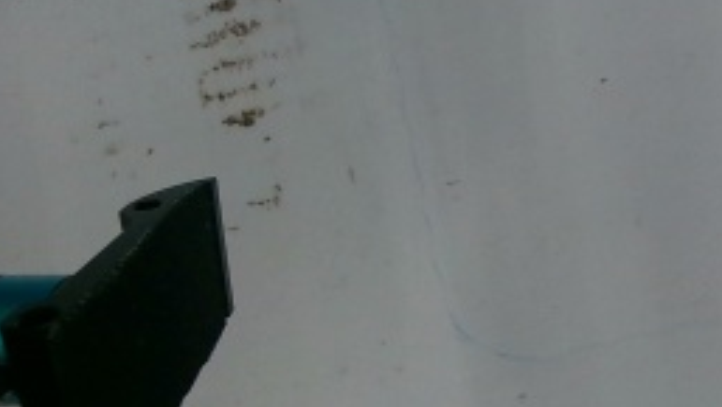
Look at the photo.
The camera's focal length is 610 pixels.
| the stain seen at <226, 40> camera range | 0.242m |
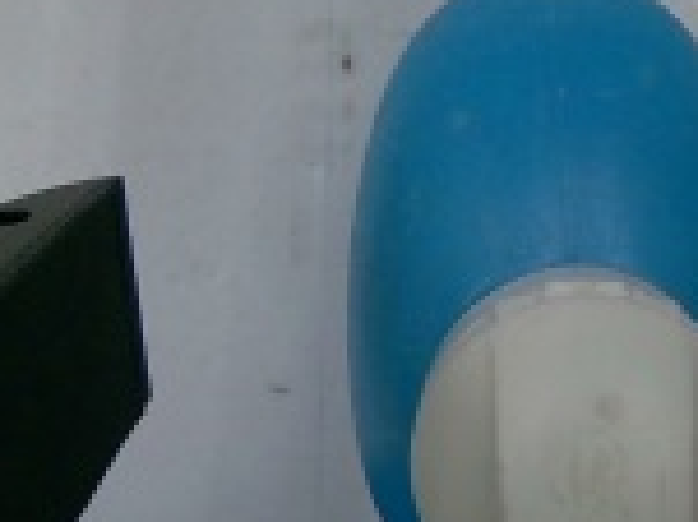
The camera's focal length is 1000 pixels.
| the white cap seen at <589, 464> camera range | 0.083m |
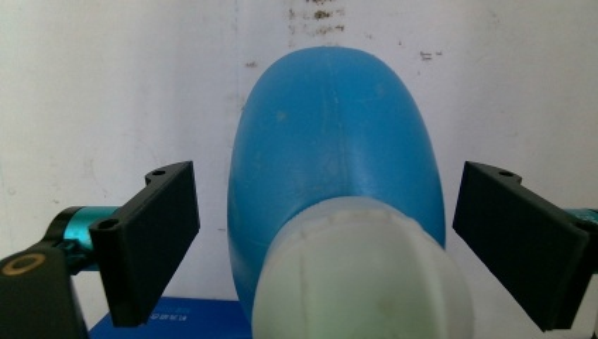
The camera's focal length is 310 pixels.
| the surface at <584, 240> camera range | 0.063m |
